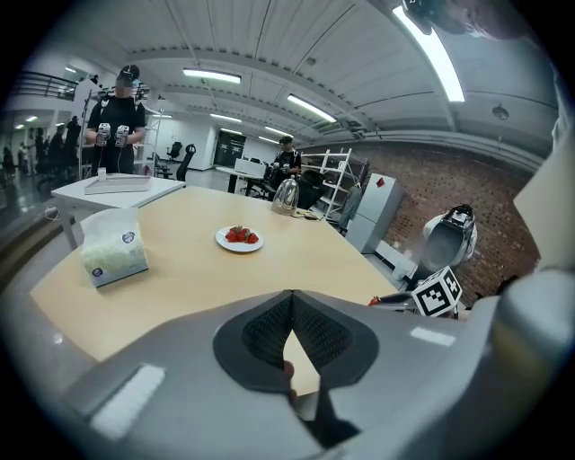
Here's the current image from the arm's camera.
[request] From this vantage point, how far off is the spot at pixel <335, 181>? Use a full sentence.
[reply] Measured from the camera, the spot at pixel <335, 181> is 363 cm away.
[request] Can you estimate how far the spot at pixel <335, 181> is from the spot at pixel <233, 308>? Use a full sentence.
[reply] The spot at pixel <335, 181> lies at a distance from the spot at pixel <233, 308> of about 401 cm.
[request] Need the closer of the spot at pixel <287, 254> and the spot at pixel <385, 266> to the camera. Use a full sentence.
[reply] Of the spot at pixel <287, 254> and the spot at pixel <385, 266>, the lower depth value goes to the spot at pixel <287, 254>.
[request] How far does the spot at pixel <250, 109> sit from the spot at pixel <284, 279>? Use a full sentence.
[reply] The Euclidean distance from the spot at pixel <284, 279> to the spot at pixel <250, 109> measures 513 cm.
